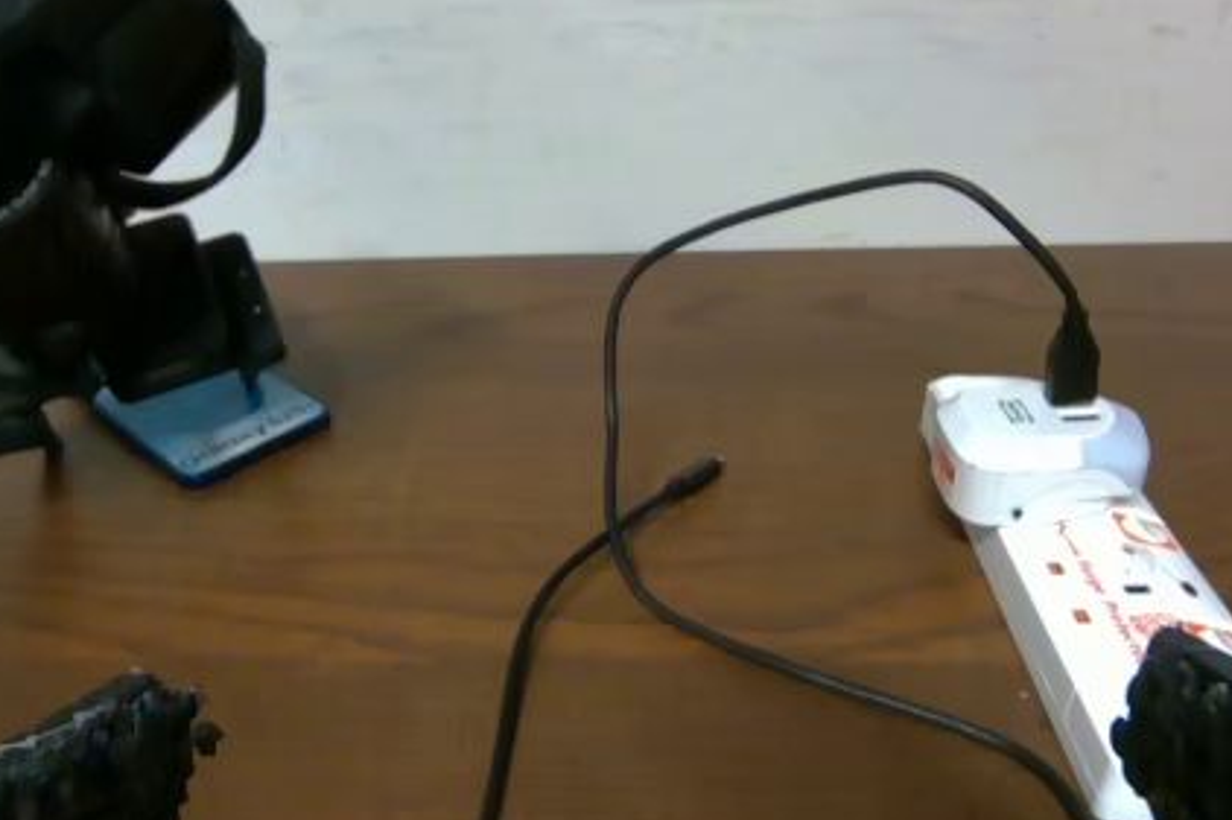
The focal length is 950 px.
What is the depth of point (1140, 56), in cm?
54.1
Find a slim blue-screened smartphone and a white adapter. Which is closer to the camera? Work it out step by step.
Slim blue-screened smartphone: pixel (202, 427), depth ≈ 43.2 cm
White adapter: pixel (1037, 465), depth ≈ 32.6 cm
Comparison: 32.6 < 43.2
Answer: white adapter
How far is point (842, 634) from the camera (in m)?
0.327
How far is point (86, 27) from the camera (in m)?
0.290
